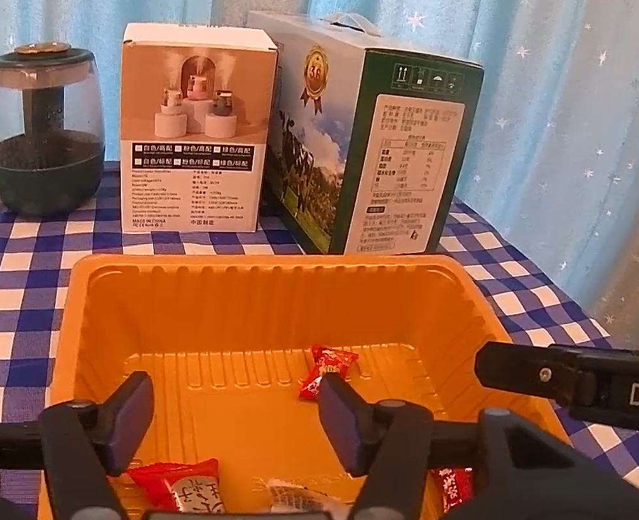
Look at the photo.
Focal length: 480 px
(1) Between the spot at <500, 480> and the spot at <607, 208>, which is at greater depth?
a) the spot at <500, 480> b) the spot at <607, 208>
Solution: b
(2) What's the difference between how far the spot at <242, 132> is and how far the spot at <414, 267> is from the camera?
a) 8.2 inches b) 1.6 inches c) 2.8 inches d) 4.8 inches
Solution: c
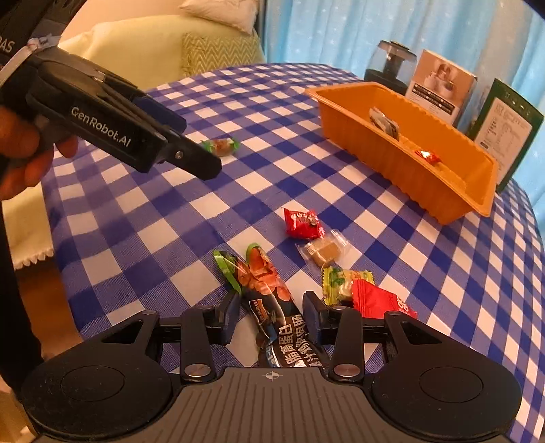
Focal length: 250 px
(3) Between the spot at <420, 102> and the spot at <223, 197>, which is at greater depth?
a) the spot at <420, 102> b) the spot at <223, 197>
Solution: a
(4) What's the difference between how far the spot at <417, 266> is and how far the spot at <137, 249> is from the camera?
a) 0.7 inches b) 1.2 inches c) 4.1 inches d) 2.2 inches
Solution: b
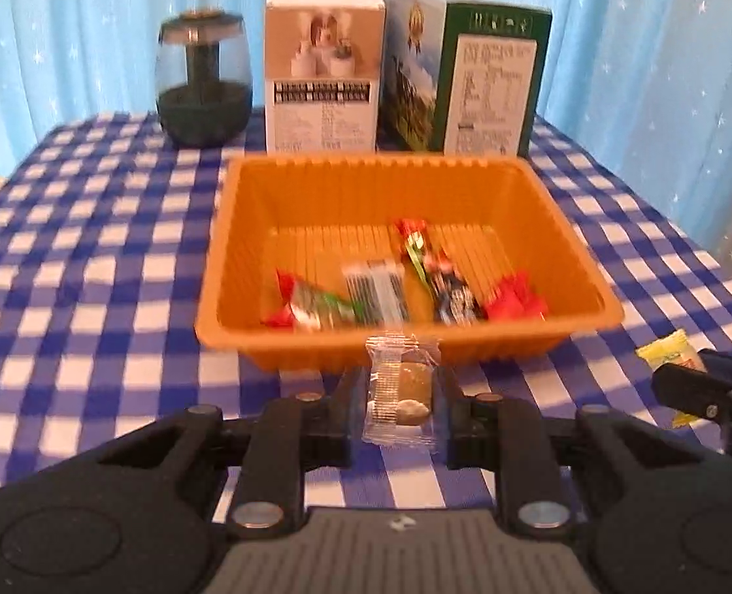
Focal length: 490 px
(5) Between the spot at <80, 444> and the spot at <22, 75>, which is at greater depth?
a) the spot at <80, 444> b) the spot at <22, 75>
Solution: b
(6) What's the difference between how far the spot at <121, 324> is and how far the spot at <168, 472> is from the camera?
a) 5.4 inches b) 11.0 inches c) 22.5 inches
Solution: b
